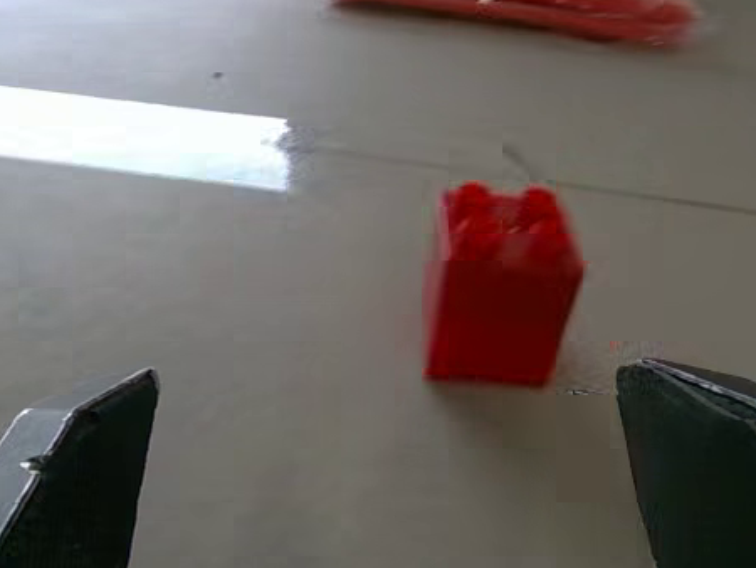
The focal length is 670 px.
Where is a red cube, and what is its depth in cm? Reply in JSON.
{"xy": [506, 268], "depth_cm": 15.1}
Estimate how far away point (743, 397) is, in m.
0.074
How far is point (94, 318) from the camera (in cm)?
18.1
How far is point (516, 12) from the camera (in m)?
0.397
